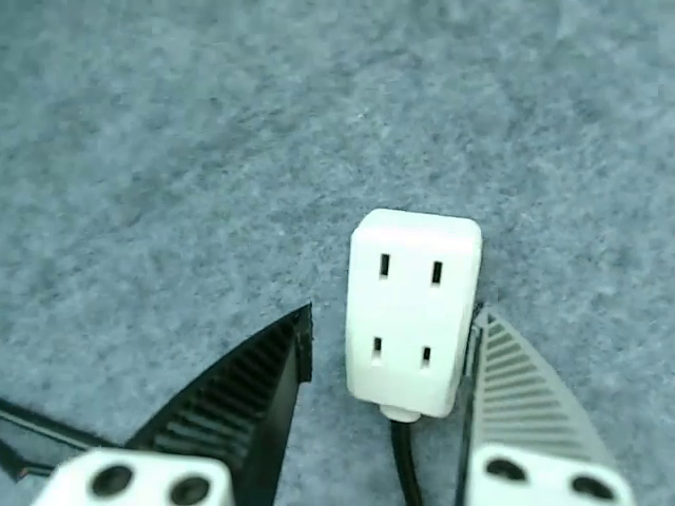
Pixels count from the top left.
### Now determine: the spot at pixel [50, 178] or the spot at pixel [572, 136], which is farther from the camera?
spot at pixel [50, 178]

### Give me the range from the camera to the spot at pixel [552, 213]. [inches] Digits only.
4.9

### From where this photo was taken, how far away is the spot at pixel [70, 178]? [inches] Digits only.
5.5

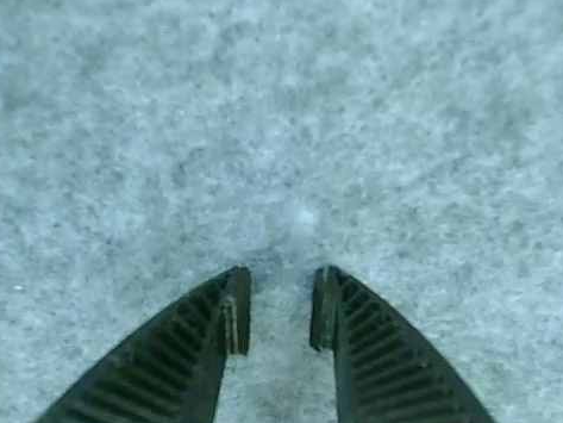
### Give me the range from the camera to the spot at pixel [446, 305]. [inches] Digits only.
4.9

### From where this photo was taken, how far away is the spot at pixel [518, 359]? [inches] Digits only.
5.1

